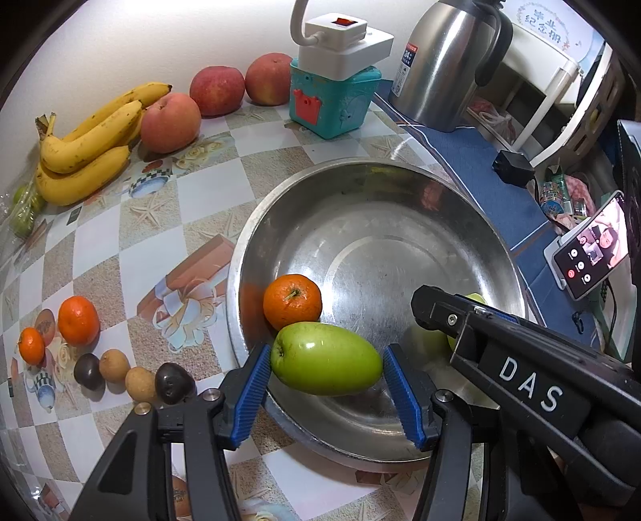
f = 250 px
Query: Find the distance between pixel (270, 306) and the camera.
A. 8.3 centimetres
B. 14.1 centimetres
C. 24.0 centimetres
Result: B
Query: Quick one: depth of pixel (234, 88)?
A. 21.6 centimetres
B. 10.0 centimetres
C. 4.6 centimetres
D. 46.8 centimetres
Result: A
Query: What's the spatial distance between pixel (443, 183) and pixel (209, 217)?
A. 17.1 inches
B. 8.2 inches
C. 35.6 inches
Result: B
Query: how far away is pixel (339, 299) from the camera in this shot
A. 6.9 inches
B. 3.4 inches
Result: A
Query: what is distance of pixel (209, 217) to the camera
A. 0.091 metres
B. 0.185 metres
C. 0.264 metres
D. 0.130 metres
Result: B
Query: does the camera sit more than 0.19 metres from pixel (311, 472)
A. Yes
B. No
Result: B
